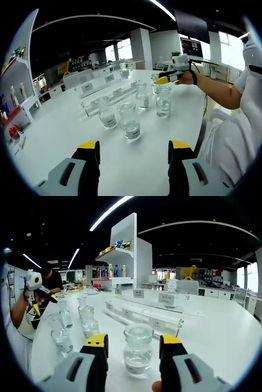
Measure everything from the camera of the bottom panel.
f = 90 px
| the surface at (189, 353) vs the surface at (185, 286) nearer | the surface at (189, 353) |
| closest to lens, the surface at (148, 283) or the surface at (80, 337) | the surface at (80, 337) |
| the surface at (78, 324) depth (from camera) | 251 millimetres |
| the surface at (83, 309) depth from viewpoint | 170 millimetres |
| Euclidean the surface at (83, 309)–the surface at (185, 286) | 1054 millimetres |
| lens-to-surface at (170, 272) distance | 4862 millimetres |
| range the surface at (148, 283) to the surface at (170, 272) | 2864 millimetres |
